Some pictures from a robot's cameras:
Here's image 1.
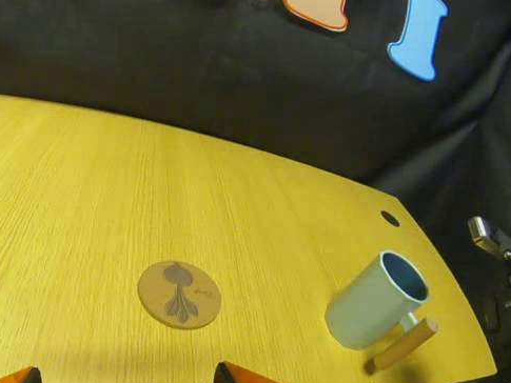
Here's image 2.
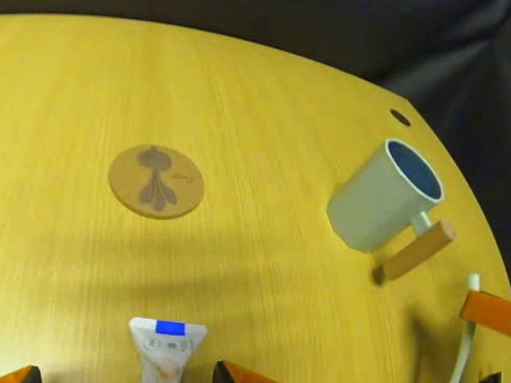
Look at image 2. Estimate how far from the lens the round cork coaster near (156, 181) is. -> 28.0 cm
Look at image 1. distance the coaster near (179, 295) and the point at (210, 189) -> 23.4 cm
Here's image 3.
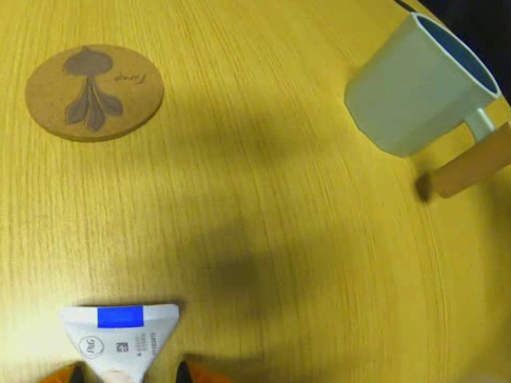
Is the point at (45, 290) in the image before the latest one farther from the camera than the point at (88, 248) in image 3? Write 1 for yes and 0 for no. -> 1
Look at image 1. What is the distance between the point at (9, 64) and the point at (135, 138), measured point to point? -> 28.4 cm
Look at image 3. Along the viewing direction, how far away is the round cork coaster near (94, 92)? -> 18.5 cm
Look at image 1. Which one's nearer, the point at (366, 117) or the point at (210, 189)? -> the point at (210, 189)
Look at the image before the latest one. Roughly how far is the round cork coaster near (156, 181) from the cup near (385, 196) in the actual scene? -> 20.3 cm
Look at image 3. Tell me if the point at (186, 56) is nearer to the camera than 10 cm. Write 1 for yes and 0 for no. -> 0
